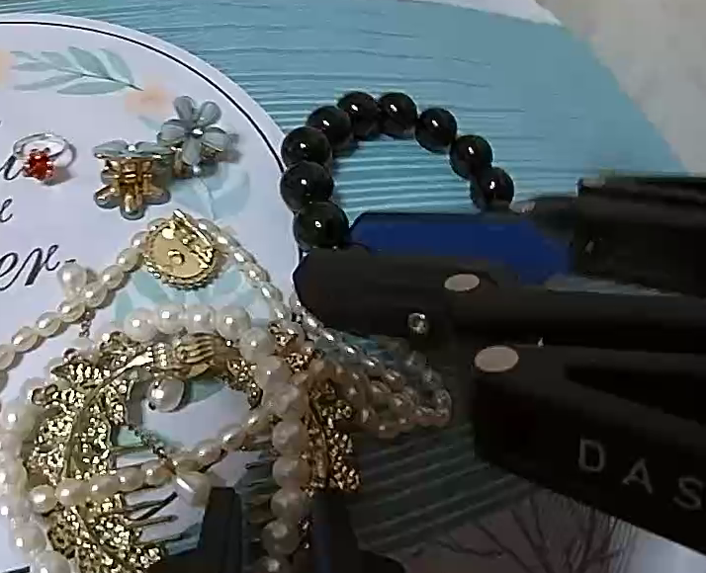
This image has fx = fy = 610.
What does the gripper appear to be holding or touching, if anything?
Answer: A dark beaded bracelet
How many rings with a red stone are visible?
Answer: There is one ring with a red stone.
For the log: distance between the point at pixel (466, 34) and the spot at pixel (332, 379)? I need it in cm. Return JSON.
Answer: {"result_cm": 21.7}
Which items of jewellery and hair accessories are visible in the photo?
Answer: Beaded bracelet, pearl strands, ring, claw clips, gold comb
